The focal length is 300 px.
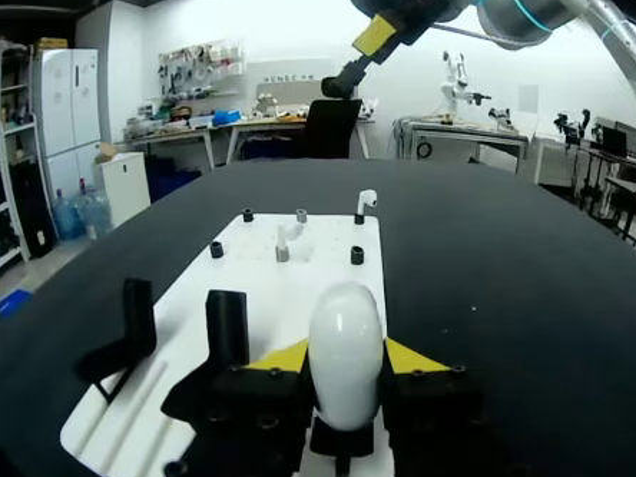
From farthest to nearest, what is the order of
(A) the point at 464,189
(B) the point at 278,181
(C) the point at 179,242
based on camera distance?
(B) the point at 278,181 > (A) the point at 464,189 > (C) the point at 179,242

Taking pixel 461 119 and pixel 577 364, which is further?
pixel 461 119

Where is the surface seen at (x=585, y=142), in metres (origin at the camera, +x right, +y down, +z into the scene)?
(2.527, -0.913, 1.932)

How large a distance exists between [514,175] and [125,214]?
286.0 cm

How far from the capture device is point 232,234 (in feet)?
0.976

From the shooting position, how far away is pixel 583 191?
6.520 feet

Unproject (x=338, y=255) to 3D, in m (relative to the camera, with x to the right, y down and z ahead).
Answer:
(0.017, 0.014, 0.254)

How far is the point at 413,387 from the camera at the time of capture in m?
0.074

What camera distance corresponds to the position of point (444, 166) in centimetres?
60.7

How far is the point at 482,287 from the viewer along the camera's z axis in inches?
8.21

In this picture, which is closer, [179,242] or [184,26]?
[179,242]

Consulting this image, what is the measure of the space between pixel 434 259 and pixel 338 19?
3.150 metres

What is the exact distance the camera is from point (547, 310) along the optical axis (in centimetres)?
17.1

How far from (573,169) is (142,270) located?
3968mm

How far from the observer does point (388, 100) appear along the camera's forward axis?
2683mm

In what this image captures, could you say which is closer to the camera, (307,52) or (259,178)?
(259,178)

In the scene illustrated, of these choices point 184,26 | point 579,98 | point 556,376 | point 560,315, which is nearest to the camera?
point 556,376

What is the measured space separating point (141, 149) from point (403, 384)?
3.826 meters

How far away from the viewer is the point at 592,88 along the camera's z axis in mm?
2056

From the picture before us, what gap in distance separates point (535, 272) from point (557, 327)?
77 mm

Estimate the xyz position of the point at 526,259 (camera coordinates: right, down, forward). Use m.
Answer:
(0.197, 0.023, 0.239)

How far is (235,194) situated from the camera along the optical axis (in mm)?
454

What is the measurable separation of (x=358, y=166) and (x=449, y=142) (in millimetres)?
2607
